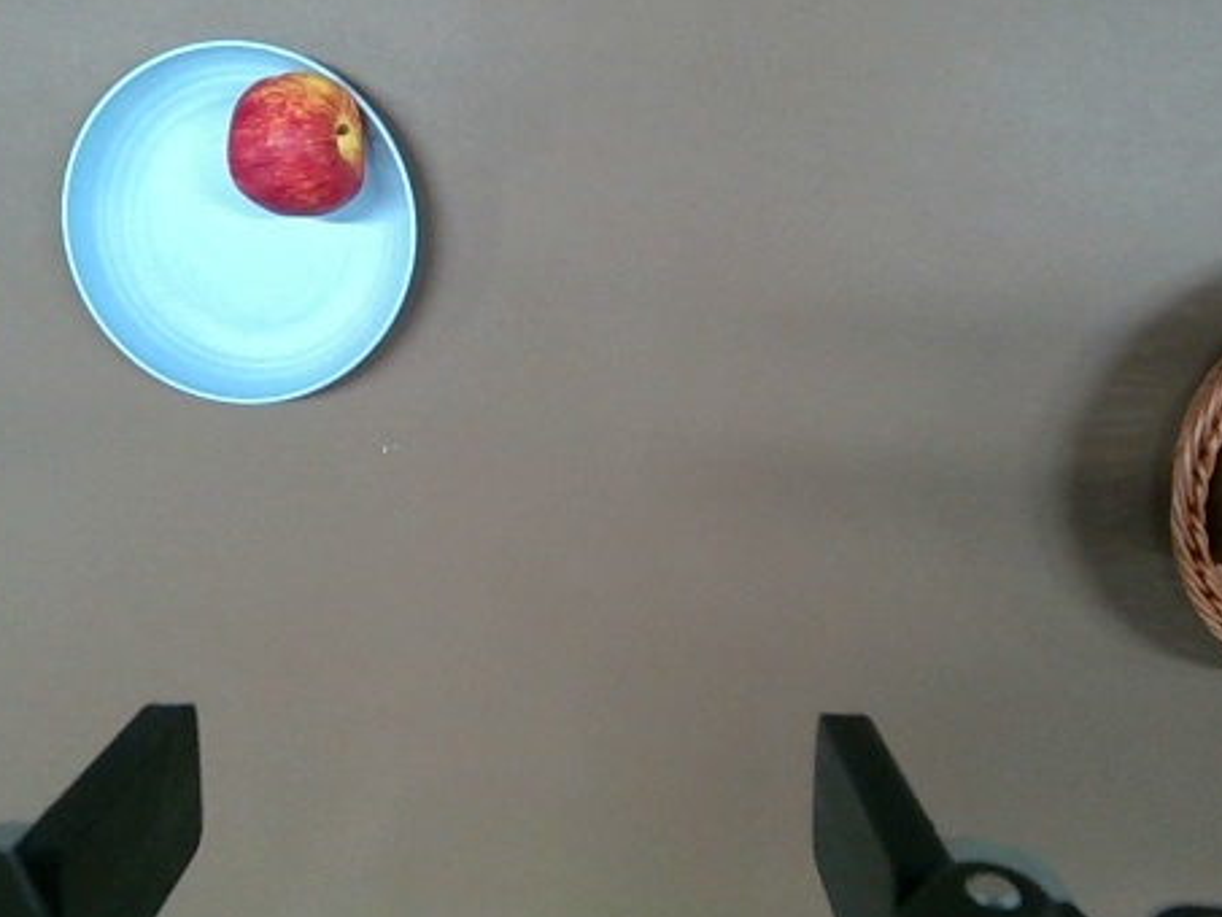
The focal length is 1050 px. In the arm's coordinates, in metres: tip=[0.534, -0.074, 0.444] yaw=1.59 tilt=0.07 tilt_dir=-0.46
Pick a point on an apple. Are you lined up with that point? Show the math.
Apple: pixel (292, 149)
Going straight down, the gripper lands at: (584, 366)
Offset right in the picture ≈ -0.140 m
Offset up in the picture ≈ 0.123 m
Picture right, in the arm's axes = (cos(yaw), sin(yaw)) = (cos(1.59), sin(1.59)) = (-0.019, 1.000)
Picture up, in the arm's axes = (-sin(yaw), cos(yaw)) = (-1.000, -0.019)
Move = offset right * picture right + offset up * picture up = -0.140 * (-0.019, 1.000) + 0.123 * (-1.000, -0.019) = (-0.120, -0.142) m
Target = tip + move = (0.534, -0.074) + (-0.120, -0.142) = (0.414, -0.216) m
Distance to move = sqrt((-0.120)^2 + (-0.142)^2) = 0.186 m
Lined up (within 0.02 m)? 0.186 >= 0.02, so no
